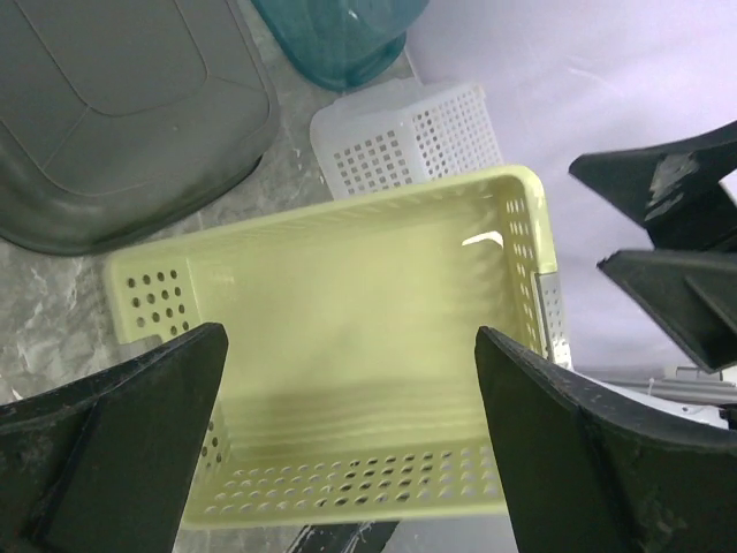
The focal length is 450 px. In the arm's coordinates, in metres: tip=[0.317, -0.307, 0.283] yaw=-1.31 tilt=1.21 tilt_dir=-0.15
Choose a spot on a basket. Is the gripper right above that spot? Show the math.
Basket: pixel (397, 133)
Spot straight below the gripper: (109, 345)
Gap right in the picture ≈ 0.233 m
Gap up in the picture ≈ 0.226 m
Picture right, in the arm's axes = (cos(yaw), sin(yaw)) = (cos(-1.31), sin(-1.31)) = (0.258, -0.966)
Picture up, in the arm's axes = (-sin(yaw), cos(yaw)) = (0.966, 0.258)
Move = gap right * picture right + gap up * picture up = 0.233 * (0.258, -0.966) + 0.226 * (0.966, 0.258) = (0.278, -0.167) m
New position = tip + move = (0.317, -0.307) + (0.278, -0.167) = (0.595, -0.474) m
Distance to move = sqrt(0.278^2 + (-0.167)^2) = 0.324 m
Lined up (within 0.02 m)? 0.324 >= 0.02, so no
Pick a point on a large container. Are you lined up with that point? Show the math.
Large container: pixel (339, 43)
Spot straight below the gripper: (109, 345)
Gap right in the picture ≈ 0.185 m
Gap up in the picture ≈ 0.328 m
Picture right, in the arm's axes = (cos(yaw), sin(yaw)) = (cos(-1.31), sin(-1.31)) = (0.258, -0.966)
Picture up, in the arm's axes = (-sin(yaw), cos(yaw)) = (0.966, 0.258)
Move = gap right * picture right + gap up * picture up = 0.185 * (0.258, -0.966) + 0.328 * (0.966, 0.258) = (0.365, -0.094) m
New position = tip + move = (0.317, -0.307) + (0.365, -0.094) = (0.682, -0.401) m
Distance to move = sqrt(0.365^2 + (-0.094)^2) = 0.377 m
Lined up (within 0.02 m)? 0.377 >= 0.02, so no
